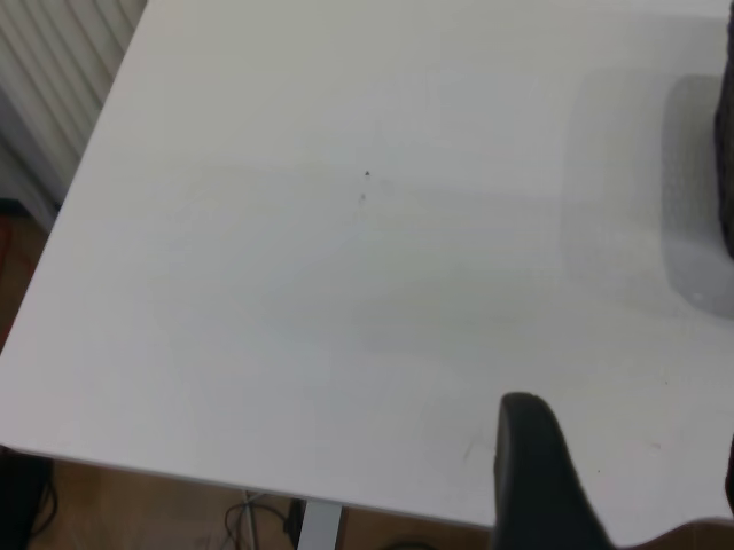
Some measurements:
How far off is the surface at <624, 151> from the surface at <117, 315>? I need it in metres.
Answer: 0.375 m
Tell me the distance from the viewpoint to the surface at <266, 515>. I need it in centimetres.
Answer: 110.8 cm
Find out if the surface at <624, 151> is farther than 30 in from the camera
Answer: no
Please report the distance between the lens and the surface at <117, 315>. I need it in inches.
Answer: 18.7 in
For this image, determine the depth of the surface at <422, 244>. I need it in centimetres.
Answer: 48.8 cm
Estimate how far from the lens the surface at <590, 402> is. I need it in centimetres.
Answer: 43.3 cm
